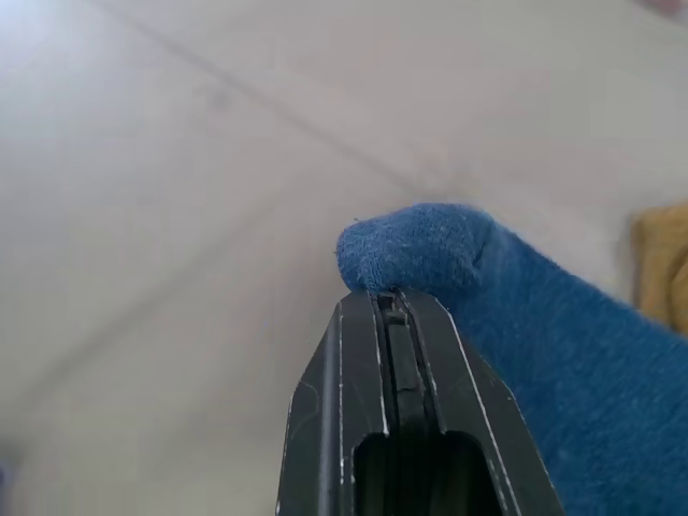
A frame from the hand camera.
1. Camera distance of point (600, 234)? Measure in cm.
approximately 17.6 cm
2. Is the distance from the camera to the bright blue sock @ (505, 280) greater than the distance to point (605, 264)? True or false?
false
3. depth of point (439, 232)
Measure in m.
approximately 0.101 m
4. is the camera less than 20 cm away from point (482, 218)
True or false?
true
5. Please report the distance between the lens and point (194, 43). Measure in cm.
approximately 24.7 cm
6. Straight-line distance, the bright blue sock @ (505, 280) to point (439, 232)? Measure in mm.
approximately 26 mm
